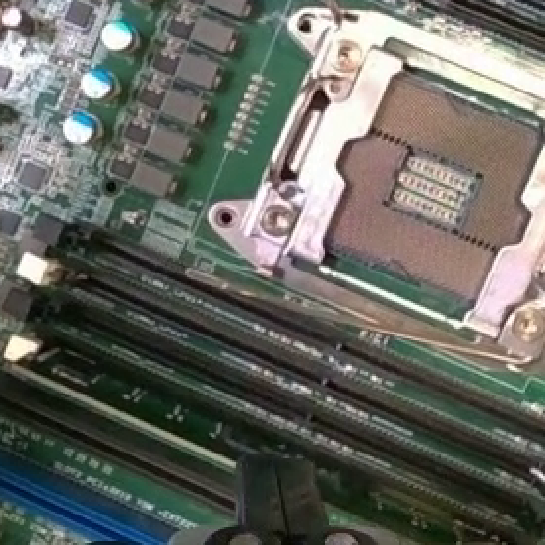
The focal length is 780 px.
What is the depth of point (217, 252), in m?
0.211
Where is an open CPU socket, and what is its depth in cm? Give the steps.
Pixel: (435, 189)
Opposite edges: (374, 331), (494, 48)
Span in pixels = sqrt((494 - 374)**2 + (331 - 48)**2) = 307 px
Actual span ~ 8.1 cm
Depth = focal length * actual span / span in pixels = 780 * 8.1 / 307 = 20.6 cm
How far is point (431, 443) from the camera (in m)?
0.205
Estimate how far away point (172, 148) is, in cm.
20.5
